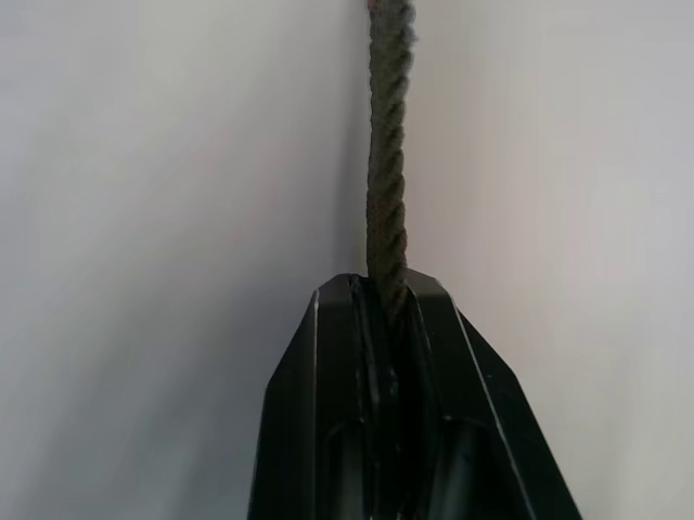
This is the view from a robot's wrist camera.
Input: how far is the spot at pixel (371, 336) from the spot at pixel (318, 238) in real life
Reply in plain English.
Output: Between the spot at pixel (318, 238) and the spot at pixel (371, 336), the distance is 1.5 inches.
Input: What's the as-the-crow-flies distance from the spot at pixel (369, 326) to the spot at pixel (308, 218)? Reply in plain English.
Output: The estimated distance from the spot at pixel (308, 218) to the spot at pixel (369, 326) is 1.5 inches.
Input: What depth would a depth sensor at the camera report for the spot at pixel (318, 238)? Reply in plain English.
Output: The z-distance from the camera to the spot at pixel (318, 238) is 3.9 inches.
Input: Determine whether the spot at pixel (330, 249) is located at a distance greater than 3 inches from the camera. (yes/no)
Output: Yes
Input: Give me the depth of the spot at pixel (371, 336). Reply in plain English.
Output: The range from the camera to the spot at pixel (371, 336) is 2.6 inches.
Input: please estimate depth for the spot at pixel (308, 218)
Reply in plain English.
Output: The distance from the camera to the spot at pixel (308, 218) comes out to 3.9 inches.
Input: distance between the spot at pixel (386, 129) and the spot at pixel (479, 365)? Reply in plain English.
Output: The distance of the spot at pixel (386, 129) from the spot at pixel (479, 365) is about 1.8 inches.
